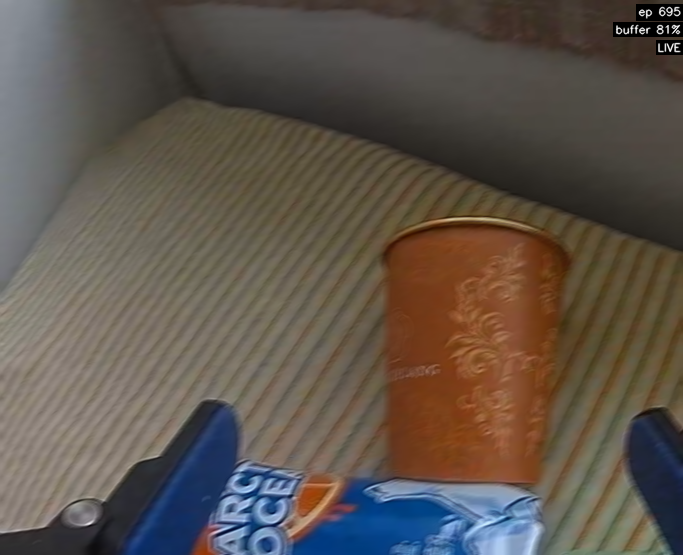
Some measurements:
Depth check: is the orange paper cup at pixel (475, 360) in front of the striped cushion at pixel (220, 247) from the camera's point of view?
Yes
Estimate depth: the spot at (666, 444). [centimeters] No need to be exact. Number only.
8
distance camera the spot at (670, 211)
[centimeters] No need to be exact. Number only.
24
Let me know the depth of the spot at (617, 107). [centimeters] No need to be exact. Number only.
21
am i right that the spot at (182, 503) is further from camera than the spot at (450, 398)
No
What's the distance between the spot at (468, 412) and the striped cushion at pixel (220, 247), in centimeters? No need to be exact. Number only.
19
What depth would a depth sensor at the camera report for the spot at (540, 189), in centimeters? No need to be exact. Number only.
29
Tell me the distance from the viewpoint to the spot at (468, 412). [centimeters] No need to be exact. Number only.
15
